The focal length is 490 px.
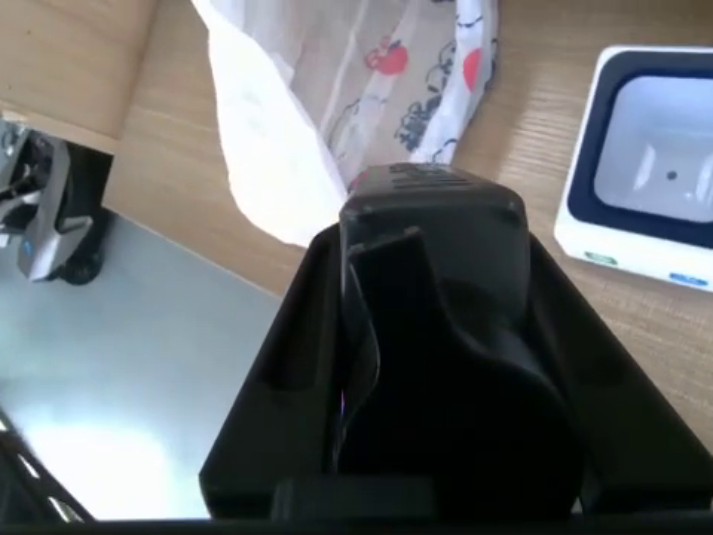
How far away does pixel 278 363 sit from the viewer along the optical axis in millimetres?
86

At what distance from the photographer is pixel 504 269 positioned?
0.090m

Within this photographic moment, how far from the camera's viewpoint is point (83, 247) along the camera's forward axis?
1.905 m

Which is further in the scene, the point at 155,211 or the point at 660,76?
the point at 155,211

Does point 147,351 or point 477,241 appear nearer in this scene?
point 477,241

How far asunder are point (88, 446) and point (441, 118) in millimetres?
2066

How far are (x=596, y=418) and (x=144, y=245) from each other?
1.994 meters

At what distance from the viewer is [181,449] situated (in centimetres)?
159.9

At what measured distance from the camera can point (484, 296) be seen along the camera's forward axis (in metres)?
0.090

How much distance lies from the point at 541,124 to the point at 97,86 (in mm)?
547

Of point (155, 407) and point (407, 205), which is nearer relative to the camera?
point (407, 205)

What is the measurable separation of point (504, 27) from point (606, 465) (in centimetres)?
35.2

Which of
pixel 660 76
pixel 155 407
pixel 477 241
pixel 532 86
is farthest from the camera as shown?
pixel 155 407

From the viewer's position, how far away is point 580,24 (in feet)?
1.022

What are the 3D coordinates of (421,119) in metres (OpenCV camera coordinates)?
(0.051, -0.117, 0.379)

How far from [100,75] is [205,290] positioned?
1.104 metres

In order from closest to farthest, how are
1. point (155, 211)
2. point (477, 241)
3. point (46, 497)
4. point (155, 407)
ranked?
point (477, 241)
point (46, 497)
point (155, 211)
point (155, 407)

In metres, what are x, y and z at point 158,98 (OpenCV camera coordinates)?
(-0.234, -0.201, 0.585)

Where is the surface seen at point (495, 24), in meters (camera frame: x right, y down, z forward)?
(0.099, -0.173, 0.339)

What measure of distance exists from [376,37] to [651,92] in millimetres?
246

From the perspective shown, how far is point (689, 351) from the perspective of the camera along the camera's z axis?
0.842 feet

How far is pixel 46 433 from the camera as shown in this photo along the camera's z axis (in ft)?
6.802

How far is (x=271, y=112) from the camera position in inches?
12.89
